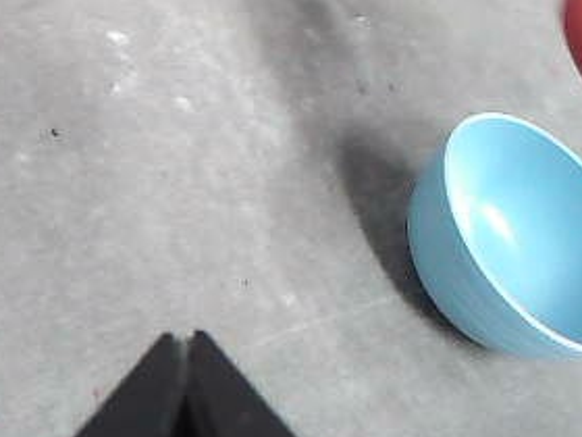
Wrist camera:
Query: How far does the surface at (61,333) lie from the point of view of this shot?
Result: Looks like 0.347 m.
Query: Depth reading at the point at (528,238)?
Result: I'd say 0.509 m.
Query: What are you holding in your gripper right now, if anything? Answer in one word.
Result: Nothing
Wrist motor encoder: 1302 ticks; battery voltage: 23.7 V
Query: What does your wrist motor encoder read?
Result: My wrist motor encoder reads 1302 ticks.
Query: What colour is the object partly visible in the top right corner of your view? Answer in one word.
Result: Red
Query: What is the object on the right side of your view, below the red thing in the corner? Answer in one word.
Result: Bowl
